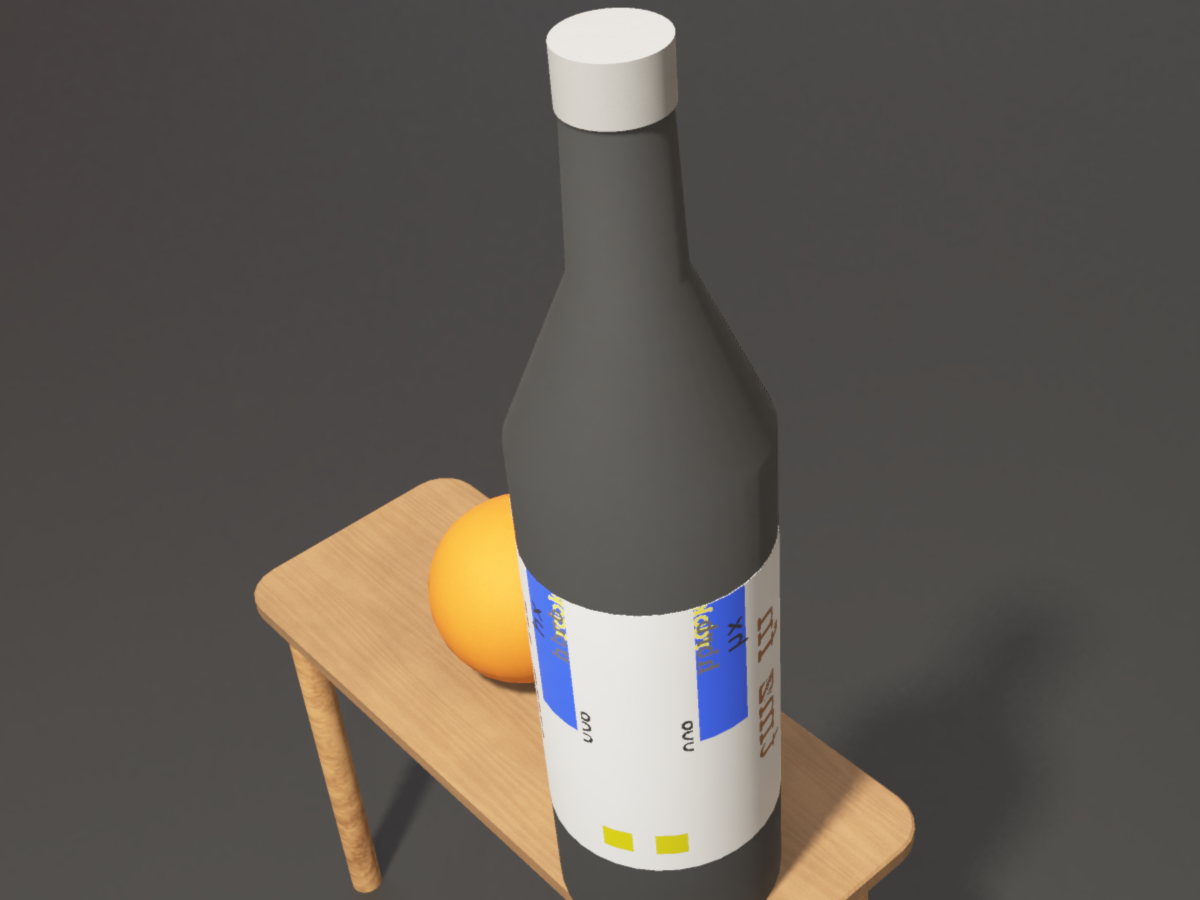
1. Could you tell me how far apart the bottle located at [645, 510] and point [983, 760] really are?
The 3D distance between the bottle located at [645, 510] and point [983, 760] comes to 46 cm.
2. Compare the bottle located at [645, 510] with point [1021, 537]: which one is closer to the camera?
The nearer to the camera, of the bottle located at [645, 510] and point [1021, 537], is the bottle located at [645, 510].
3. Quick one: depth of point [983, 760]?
The distance between the lens and point [983, 760] is 83 cm.
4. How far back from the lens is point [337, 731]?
The camera sees point [337, 731] at a depth of 73 cm.
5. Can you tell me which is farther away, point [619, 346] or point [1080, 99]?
Checking point [619, 346] against point [1080, 99], the farther from the camera turns out to be point [1080, 99].
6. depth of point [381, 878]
From the lens, point [381, 878] is about 80 cm away.
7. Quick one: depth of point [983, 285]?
In this image, the depth of point [983, 285] is roughly 116 cm.
